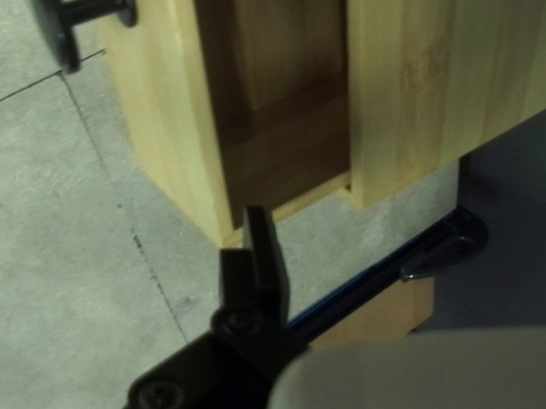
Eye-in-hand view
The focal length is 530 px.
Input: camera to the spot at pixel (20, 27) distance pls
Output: approximately 245 mm
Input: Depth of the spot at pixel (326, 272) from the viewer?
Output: approximately 493 mm
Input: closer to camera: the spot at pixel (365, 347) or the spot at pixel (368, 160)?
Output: the spot at pixel (365, 347)
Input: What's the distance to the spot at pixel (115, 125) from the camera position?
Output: approximately 299 mm
